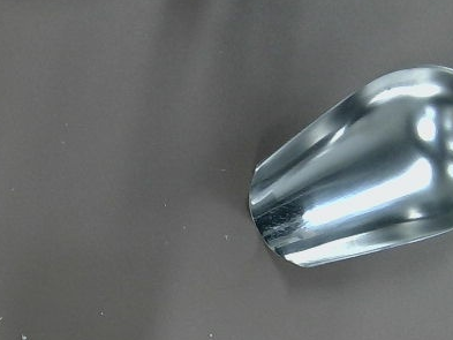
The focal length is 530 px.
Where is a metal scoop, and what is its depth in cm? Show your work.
Position in the image: (405, 159)
Edges: (387, 74), (428, 237)
Size in the image = sqrt((428 - 387)^2 + (237 - 74)^2) = 168 px
Actual size: about 9.7 cm
Depth = focal length * actual size / size in the image = 530 * 9.7 / 168 = 30.6 cm
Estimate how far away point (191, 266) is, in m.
0.338
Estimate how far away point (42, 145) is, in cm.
34.4
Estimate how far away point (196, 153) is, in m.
0.342
